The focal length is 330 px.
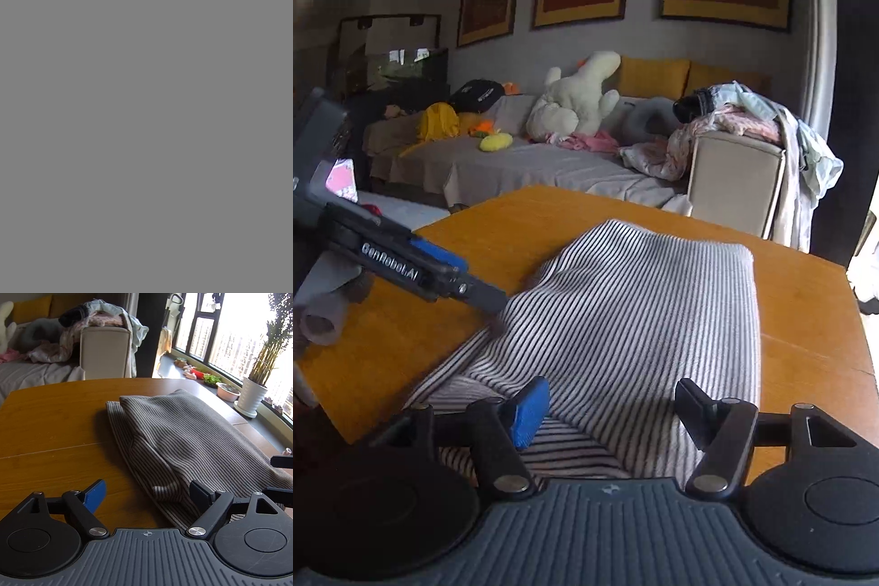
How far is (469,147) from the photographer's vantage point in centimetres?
155.3

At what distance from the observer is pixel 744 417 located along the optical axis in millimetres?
81

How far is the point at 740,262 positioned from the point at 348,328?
38.2cm

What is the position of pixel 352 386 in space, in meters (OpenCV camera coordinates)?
(-0.179, 0.068, 0.203)

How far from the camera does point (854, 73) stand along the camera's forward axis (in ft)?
2.387

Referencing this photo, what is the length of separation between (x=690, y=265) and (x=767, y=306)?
108 millimetres

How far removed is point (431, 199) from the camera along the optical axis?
160.1cm

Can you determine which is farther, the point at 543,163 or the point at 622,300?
the point at 543,163

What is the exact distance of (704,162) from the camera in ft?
2.682

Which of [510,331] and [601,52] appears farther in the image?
[601,52]

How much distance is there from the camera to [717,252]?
1.022 ft

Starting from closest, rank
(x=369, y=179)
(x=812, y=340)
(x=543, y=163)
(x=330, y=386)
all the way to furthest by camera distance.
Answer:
(x=330, y=386), (x=812, y=340), (x=543, y=163), (x=369, y=179)

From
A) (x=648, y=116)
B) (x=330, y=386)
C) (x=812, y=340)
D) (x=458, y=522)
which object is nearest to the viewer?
(x=458, y=522)

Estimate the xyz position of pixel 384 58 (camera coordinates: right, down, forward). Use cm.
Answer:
(-178.2, -202.2, 196.5)

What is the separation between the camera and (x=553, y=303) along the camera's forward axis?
240 millimetres

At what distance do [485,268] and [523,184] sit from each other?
952mm

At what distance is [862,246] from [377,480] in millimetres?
1800

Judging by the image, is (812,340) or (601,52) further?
(601,52)

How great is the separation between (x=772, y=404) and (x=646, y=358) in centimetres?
10.7

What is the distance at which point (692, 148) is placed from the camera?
88.6 cm

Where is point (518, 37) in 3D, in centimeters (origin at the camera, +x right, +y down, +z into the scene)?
(-50.9, -179.4, 183.0)

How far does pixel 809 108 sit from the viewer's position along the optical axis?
2.783 feet

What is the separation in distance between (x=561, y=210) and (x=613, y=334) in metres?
0.344
